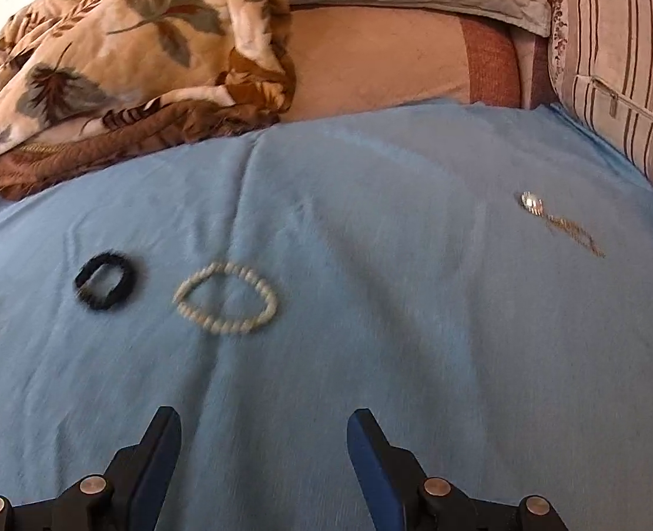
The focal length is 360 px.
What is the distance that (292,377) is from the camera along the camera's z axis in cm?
17.1

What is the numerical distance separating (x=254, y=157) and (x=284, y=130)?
0.073 metres

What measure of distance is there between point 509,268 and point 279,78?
35.2cm

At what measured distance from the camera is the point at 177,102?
40.0 centimetres

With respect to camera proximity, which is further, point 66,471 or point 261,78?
point 261,78

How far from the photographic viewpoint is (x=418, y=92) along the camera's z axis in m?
0.446

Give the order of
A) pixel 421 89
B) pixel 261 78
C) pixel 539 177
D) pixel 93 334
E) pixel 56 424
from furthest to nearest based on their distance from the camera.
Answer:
pixel 421 89
pixel 261 78
pixel 539 177
pixel 93 334
pixel 56 424

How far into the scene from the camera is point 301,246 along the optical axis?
242 mm

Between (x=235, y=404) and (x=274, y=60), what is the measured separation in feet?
1.262

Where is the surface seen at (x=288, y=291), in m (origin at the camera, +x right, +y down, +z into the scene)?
(-0.023, 0.015, 0.214)

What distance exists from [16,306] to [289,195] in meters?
0.261

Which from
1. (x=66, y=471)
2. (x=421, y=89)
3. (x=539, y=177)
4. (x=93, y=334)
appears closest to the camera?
(x=66, y=471)

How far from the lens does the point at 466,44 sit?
0.410m

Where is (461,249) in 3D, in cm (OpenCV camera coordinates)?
(8.9, -1.3, 22.8)

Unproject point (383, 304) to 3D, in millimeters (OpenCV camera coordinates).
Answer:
(32, 21, 200)

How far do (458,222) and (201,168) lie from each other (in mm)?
257

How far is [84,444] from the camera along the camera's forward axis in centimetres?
14.3

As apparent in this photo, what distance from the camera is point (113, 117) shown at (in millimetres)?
389

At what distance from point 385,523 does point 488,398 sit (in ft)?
0.337

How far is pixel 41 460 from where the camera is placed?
0.132 m

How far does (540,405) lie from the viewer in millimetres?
145

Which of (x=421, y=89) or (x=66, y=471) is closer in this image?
(x=66, y=471)

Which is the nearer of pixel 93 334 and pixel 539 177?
pixel 93 334
